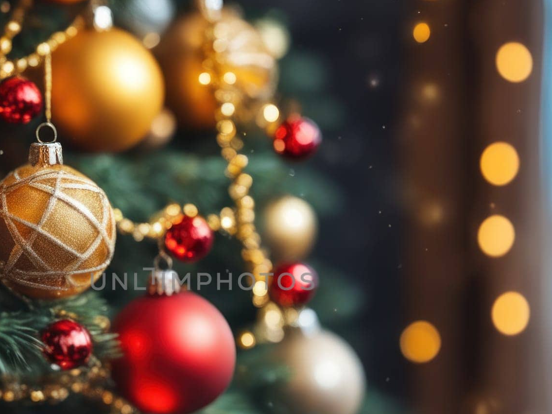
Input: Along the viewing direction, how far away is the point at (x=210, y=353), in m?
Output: Approximately 0.563 m.
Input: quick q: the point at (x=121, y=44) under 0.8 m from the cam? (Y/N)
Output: Y.
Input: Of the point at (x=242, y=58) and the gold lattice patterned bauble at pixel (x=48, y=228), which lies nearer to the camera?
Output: The gold lattice patterned bauble at pixel (x=48, y=228).
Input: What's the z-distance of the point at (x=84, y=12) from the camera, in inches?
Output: Approximately 24.5 in.
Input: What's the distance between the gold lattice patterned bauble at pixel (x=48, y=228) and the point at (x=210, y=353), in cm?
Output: Approximately 10.1 cm.
